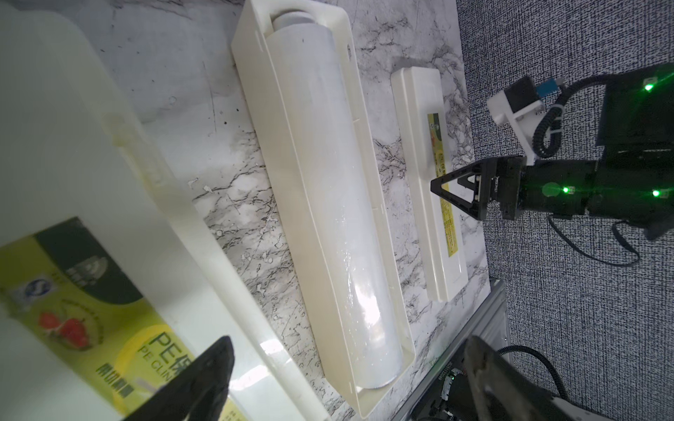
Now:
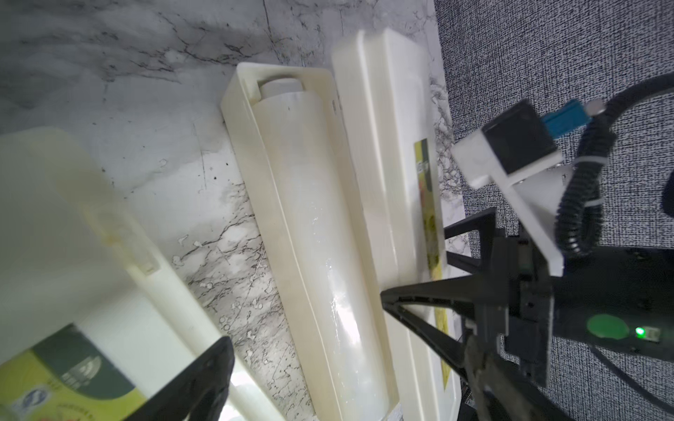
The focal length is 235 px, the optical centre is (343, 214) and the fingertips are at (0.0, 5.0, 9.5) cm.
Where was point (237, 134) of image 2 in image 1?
[248, 75]
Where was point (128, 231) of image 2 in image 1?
[135, 136]
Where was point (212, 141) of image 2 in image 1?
[222, 84]
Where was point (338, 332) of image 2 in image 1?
[351, 285]
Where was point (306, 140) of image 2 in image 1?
[320, 77]
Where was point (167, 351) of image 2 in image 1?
[177, 267]
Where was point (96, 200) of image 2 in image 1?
[104, 101]
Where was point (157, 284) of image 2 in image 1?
[165, 196]
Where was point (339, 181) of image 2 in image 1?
[353, 128]
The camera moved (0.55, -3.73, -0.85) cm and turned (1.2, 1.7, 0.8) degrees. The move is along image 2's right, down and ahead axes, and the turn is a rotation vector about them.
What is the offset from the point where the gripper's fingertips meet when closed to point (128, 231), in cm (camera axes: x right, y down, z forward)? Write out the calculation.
In image 1: (135, 136)
Lens distortion: small
With the camera's turn undone = (135, 136) rotated by (-1.2, -1.7, -0.8) degrees = (123, 142)
Shift in y = 142 − 231 = -89 px
Pixels from centre = 142 − 214 = -72 px
Depth = (focal length × move down − pixels from centre × move ahead) ÷ shift = (235 × (-3.73) − (-72) × (-0.85)) ÷ (-89) = (-876.55 − 61.2) ÷ (-89) = -937.75 ÷ (-89) = 10.5 cm
Right of the camera = (x − centre x) × depth ÷ focal length = (128 − 343) × 10.5 ÷ 235 = -9.6 cm
Down from the camera = (y − centre y) × depth ÷ focal length = (231 − 214) × 10.5 ÷ 235 = 0.8 cm
From the fingertips = (right, down, depth) − fingertips = (-9.6, 0.8, 10.5) − (0.0, 5.0, 9.5) = (-9.6, -4.2, 1.0) cm
Between the fingers? no
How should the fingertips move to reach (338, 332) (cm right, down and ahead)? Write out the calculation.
In image 1: (351, 285)
Lens distortion: small, but non-square pixels can throw off triangulation
Depth ≈ 20.8 cm
Right of the camera ≈ -0.5 cm
Down from the camera ≈ 9.8 cm
From the fingertips = (right, down, depth) − fingertips = (-0.5, 9.8, 20.8) − (0.0, 5.0, 9.5) = (-0.5, 4.8, 11.3) cm
Between the fingers? no
